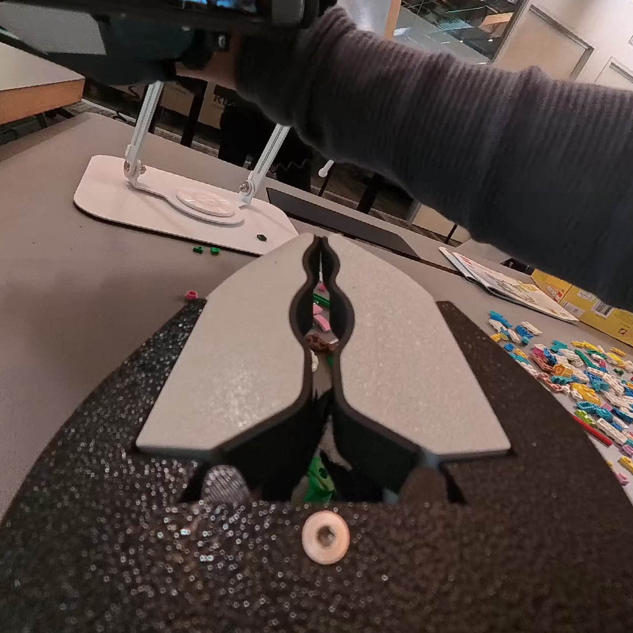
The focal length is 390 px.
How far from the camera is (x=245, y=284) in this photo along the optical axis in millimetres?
101

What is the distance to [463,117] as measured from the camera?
6.86 inches

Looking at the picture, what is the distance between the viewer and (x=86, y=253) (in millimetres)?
266

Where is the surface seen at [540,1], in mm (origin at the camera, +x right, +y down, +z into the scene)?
(2144, -3017, 3335)

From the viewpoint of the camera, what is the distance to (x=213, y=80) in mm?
205

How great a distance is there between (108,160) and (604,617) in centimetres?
48.7

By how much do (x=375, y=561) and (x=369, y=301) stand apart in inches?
2.19

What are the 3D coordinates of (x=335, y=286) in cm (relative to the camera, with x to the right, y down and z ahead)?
(0.5, -0.9, 10.1)

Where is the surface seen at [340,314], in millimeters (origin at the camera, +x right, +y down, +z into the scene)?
(6, -2, 103)

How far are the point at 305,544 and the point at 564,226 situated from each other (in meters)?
0.195

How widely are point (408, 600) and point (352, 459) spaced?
3.1cm

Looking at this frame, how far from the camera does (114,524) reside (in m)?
0.059

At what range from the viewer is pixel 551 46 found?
364.0 cm

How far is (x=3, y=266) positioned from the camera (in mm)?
224

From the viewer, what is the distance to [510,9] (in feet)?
11.147

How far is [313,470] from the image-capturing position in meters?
0.196
